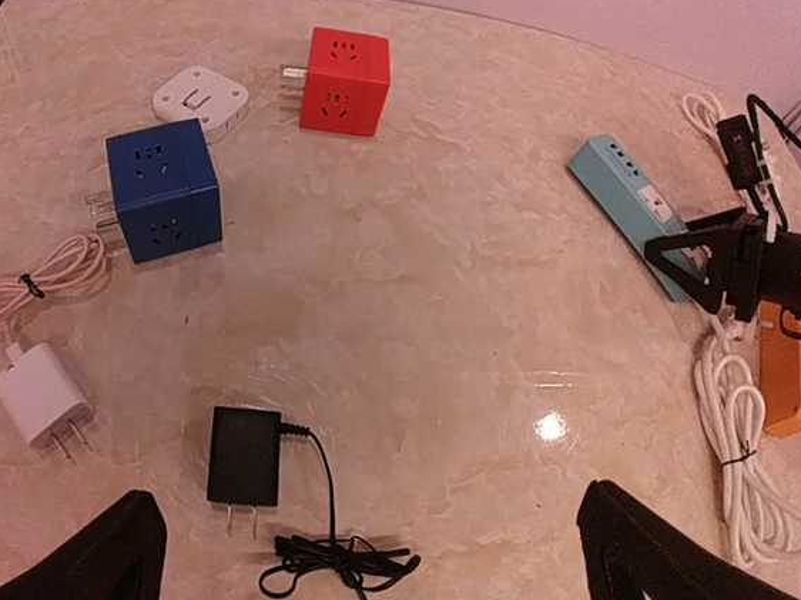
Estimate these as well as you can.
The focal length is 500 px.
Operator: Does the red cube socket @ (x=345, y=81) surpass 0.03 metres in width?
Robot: Yes
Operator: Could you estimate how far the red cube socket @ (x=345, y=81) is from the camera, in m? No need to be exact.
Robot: ~0.33 metres
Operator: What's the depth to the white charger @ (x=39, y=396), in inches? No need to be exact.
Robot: ~9 inches
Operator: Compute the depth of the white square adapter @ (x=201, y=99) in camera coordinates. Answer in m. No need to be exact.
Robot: ~0.35 metres
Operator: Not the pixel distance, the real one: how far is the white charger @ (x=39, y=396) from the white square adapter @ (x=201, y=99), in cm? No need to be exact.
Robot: ~24 centimetres
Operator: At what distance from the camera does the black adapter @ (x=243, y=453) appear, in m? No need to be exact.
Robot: ~0.23 metres
